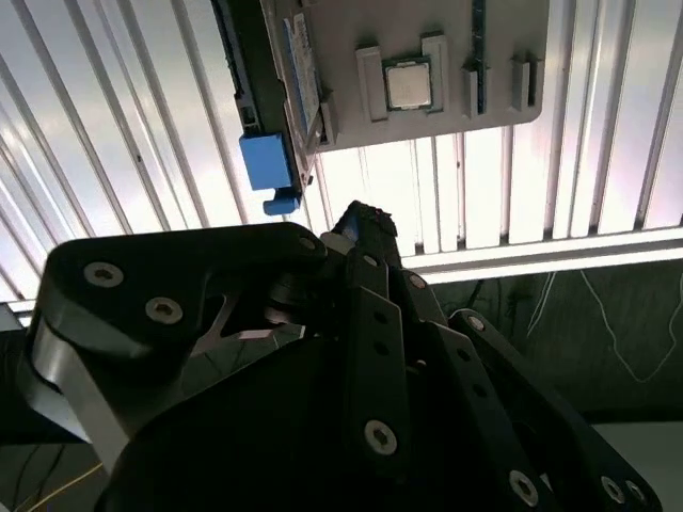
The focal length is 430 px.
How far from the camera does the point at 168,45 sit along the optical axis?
1.067 ft

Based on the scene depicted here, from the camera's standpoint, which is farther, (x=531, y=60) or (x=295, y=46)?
(x=531, y=60)

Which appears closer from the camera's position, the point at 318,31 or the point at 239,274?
the point at 239,274

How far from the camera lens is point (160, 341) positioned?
67 mm

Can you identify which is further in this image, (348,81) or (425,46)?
(348,81)

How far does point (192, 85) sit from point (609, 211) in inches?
14.92

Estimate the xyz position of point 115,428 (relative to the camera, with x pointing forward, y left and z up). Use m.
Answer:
(0.062, 0.033, -0.026)

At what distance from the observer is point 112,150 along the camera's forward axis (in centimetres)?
37.4

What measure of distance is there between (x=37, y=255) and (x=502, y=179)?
1.538 ft

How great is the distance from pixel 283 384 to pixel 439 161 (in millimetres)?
322

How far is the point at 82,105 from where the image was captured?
35.3 cm

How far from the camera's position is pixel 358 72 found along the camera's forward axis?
12.56 inches

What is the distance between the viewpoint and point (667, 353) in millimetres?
1556

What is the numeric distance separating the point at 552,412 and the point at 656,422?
217.6 centimetres

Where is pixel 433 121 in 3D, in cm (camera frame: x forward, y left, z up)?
(33.5, -7.5, 10.6)

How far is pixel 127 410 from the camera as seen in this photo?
64 millimetres

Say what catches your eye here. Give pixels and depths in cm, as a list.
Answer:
- small square silver chip (408, 86): 31.6 cm
- tray (352, 26): 30.4 cm
- dark linkage (363, 224): 15.0 cm

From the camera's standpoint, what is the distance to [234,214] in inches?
15.83
